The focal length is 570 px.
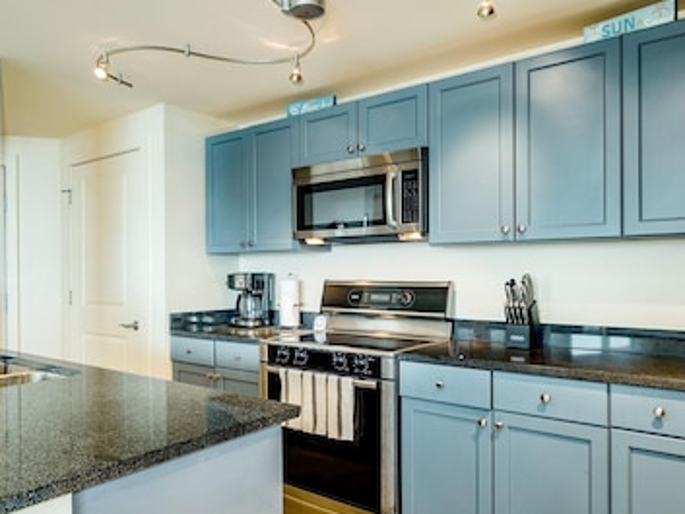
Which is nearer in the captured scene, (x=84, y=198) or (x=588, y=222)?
(x=588, y=222)

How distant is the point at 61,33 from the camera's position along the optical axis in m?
2.33

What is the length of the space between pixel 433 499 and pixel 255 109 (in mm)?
2469

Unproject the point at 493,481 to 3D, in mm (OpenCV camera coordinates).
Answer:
(572, 877, 2317)

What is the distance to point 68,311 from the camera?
4062mm

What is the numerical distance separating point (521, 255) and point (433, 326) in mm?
569

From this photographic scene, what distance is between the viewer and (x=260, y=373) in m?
2.93

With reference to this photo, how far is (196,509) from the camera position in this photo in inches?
48.2

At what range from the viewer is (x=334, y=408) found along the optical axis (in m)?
2.64

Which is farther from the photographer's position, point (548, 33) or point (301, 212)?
point (301, 212)

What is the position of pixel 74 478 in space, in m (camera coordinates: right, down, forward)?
(-0.46, 0.38, 0.92)

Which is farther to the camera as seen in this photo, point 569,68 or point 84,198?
point 84,198

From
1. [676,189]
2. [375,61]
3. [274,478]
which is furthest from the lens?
[375,61]

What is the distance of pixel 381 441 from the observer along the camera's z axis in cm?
254

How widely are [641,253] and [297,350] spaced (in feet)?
5.09

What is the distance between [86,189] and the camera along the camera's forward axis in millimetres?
3934

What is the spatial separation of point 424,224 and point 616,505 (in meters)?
1.38

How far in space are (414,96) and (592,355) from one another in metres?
1.42

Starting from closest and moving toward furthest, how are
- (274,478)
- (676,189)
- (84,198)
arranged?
(274,478)
(676,189)
(84,198)

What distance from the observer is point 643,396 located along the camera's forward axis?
2051 millimetres

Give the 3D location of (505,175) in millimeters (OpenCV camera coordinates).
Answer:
(693, -354, 2649)

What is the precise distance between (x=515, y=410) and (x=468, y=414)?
18 cm

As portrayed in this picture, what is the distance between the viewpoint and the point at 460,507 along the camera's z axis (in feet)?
7.83
